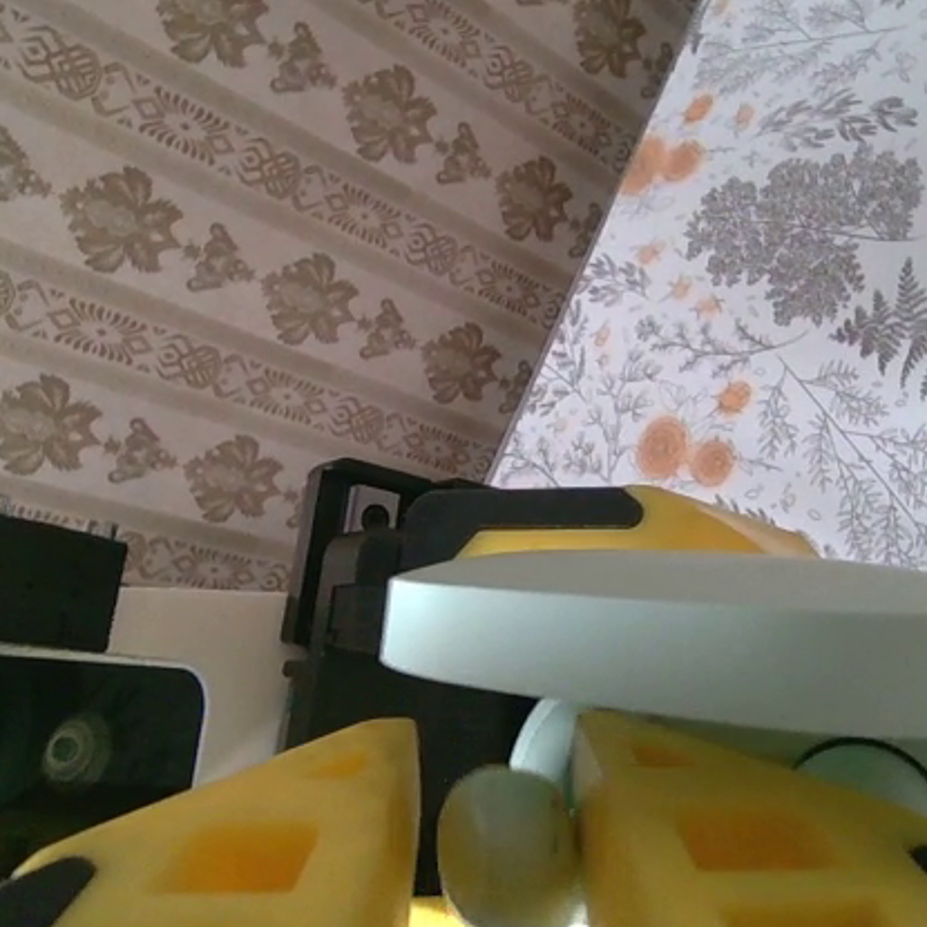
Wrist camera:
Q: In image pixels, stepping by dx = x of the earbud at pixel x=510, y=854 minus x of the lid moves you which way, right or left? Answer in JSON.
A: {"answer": "left"}
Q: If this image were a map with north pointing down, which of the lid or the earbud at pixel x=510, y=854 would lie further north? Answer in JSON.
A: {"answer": "the earbud"}
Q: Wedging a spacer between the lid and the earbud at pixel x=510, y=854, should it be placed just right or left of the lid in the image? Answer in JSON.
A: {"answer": "left"}
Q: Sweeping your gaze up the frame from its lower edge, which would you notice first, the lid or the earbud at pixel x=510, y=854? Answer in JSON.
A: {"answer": "the earbud"}
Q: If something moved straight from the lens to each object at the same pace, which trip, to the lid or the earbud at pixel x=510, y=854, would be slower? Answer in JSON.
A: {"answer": "the earbud"}
